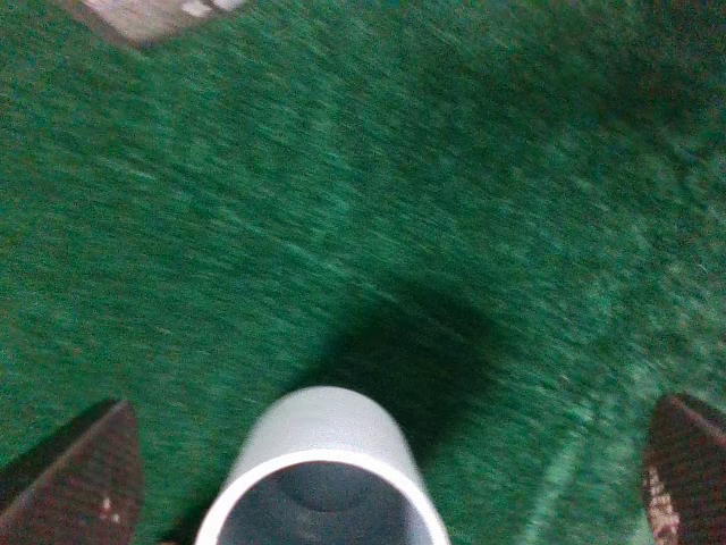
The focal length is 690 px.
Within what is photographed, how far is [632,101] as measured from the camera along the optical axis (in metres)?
0.294

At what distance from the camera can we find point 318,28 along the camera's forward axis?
28.2 cm

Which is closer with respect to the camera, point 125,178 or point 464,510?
point 125,178

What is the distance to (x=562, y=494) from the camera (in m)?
0.309

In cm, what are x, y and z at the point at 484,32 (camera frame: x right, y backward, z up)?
(5.1, -28.6, 9.8)

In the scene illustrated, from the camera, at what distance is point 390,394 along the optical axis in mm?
300

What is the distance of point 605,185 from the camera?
0.297 metres

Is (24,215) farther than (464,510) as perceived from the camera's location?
No

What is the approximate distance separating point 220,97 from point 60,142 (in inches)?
2.63

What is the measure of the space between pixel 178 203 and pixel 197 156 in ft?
0.070

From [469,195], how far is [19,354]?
0.652ft

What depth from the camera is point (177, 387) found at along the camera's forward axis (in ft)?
0.964

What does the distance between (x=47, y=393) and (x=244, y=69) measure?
6.19 inches

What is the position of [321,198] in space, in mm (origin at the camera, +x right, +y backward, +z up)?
(-17, -290, 30)

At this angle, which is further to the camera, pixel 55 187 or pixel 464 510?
pixel 464 510

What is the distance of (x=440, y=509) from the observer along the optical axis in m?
0.306

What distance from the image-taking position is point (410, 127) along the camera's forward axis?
0.947ft
